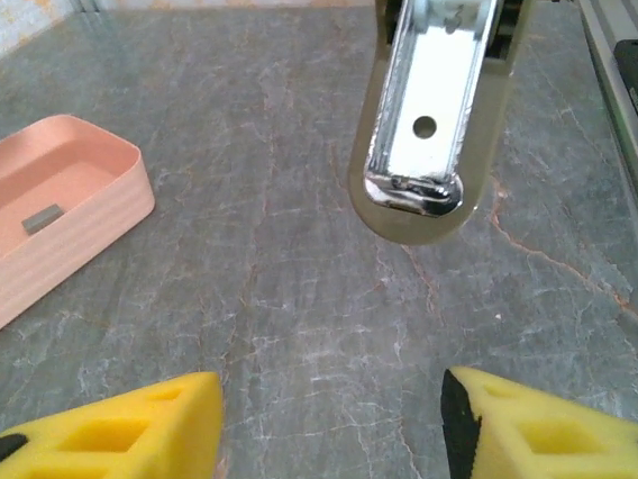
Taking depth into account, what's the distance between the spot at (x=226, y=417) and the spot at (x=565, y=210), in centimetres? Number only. 23.4
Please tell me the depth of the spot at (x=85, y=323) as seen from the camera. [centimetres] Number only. 26.5
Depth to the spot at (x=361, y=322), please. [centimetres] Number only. 24.1
